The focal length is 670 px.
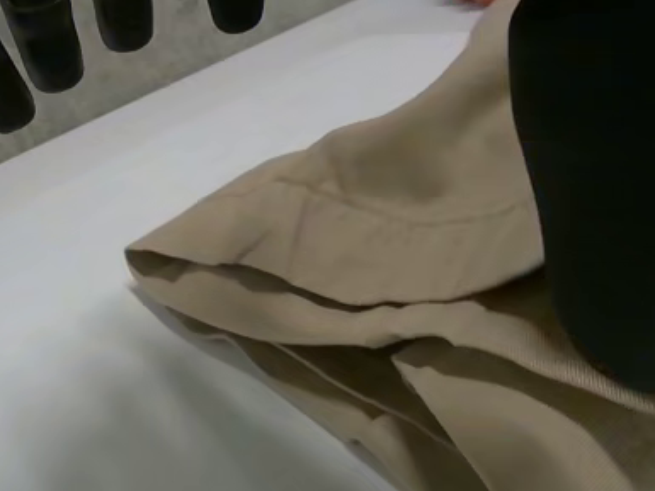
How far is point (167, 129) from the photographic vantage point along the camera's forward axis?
20.33 inches

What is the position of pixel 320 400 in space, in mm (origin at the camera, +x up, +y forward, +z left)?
(-48, 204, 2)

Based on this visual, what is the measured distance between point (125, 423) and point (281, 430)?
0.188 feet

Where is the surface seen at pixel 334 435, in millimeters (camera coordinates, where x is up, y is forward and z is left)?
(-56, 194, -2)

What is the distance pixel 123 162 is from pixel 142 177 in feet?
0.181

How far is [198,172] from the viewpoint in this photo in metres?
0.406

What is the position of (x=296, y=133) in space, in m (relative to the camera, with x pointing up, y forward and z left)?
(0.069, 0.415, 0.020)

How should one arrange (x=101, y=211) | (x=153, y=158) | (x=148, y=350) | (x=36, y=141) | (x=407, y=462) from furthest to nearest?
(x=36, y=141)
(x=153, y=158)
(x=101, y=211)
(x=148, y=350)
(x=407, y=462)

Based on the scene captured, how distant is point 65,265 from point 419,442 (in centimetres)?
23.2

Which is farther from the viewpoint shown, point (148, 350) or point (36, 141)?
point (36, 141)

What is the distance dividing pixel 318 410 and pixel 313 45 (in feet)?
1.670

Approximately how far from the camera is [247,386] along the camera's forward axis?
220 millimetres

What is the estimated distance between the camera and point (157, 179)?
41.7 centimetres

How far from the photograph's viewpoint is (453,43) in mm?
497

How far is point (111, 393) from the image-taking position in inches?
9.18

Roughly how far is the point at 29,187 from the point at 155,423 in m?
0.341

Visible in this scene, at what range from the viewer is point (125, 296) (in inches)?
11.60

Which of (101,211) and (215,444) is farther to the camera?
(101,211)

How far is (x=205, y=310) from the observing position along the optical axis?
0.826 ft

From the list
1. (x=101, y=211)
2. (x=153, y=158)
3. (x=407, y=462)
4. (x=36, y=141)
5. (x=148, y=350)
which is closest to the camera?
(x=407, y=462)

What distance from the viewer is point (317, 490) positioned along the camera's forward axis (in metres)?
0.178

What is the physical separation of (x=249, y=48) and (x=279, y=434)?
2.039 feet
